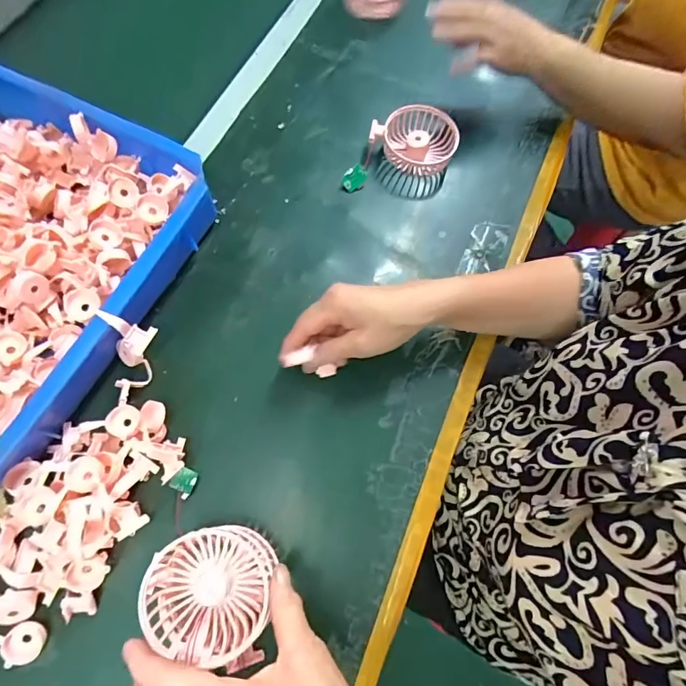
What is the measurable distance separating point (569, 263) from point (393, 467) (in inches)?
10.24

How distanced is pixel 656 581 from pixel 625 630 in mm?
29

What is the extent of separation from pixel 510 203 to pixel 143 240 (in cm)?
42.4

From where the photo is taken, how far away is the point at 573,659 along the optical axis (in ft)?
0.840

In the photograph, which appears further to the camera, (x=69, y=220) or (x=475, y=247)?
(x=475, y=247)

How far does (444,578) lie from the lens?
46.8cm

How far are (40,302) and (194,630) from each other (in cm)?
31.7

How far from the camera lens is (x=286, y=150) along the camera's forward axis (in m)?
0.537

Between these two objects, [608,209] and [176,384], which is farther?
[608,209]

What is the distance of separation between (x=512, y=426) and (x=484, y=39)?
1.391 ft

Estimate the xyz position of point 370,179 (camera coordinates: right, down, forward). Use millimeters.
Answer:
(34, -200, 525)

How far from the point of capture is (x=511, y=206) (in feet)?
1.728

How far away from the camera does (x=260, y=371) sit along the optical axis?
0.454 m

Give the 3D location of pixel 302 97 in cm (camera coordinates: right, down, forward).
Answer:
(-5.3, -32.3, 56.3)

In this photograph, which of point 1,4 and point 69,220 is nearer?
point 69,220

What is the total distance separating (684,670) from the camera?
0.630ft

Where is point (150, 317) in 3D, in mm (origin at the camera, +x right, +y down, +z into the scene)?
(-203, -27, 450)

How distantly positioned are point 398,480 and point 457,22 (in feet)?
1.584

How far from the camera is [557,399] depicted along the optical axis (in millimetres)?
346

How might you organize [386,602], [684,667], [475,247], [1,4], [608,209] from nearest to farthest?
[684,667], [386,602], [475,247], [608,209], [1,4]

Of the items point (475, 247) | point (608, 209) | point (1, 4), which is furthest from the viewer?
point (1, 4)

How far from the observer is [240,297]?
46.8cm

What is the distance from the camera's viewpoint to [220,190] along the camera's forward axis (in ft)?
1.645
